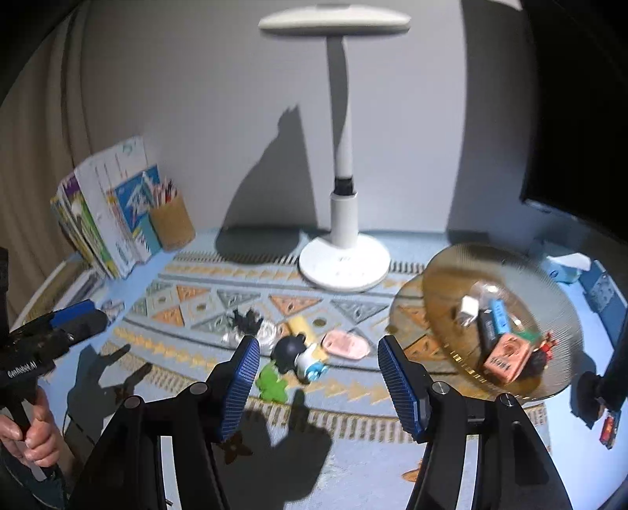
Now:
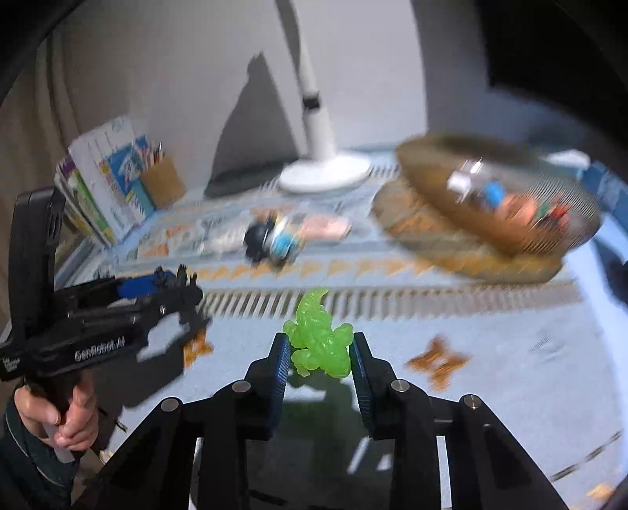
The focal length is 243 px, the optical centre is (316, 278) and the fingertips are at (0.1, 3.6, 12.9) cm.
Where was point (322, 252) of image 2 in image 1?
[342, 369]
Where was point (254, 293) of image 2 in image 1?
[285, 407]
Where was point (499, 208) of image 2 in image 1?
[496, 347]
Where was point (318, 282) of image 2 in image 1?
[340, 406]
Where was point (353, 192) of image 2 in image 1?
[370, 291]
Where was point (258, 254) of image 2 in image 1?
[287, 368]
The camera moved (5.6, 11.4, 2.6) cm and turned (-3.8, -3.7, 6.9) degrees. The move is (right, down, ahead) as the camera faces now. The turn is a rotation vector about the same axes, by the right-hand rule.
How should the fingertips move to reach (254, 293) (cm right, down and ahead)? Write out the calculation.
Same point in image 1: (285, 407)
Lens distortion: too large to triangulate
Depth by eye ≈ 22.5 cm
Right of the camera = (x - centre x) × depth / focal length = (254 - 316) × 22.5 / 243 = -5.7 cm
Down from the camera = (y - centre y) × depth / focal length = (293 - 278) × 22.5 / 243 = 1.4 cm
From the fingertips = (right, down, depth) - fingertips = (-5.7, 1.4, 22.5) - (0.1, 3.6, 12.9) = (-5.8, -2.2, 9.6) cm
Would the fingertips close on that exact spot? no
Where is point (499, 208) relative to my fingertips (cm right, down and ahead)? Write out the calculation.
Same point in image 1: (496, 347)
Lens distortion: too large to triangulate
Depth by eye ≈ 18.8 cm
Right of the camera ≈ 18.7 cm
Down from the camera ≈ -7.1 cm
From the fingertips = (right, down, depth) - fingertips = (18.7, -7.1, 18.8) - (0.1, 3.6, 12.9) = (18.6, -10.7, 5.9) cm
Would the fingertips close on that exact spot? no
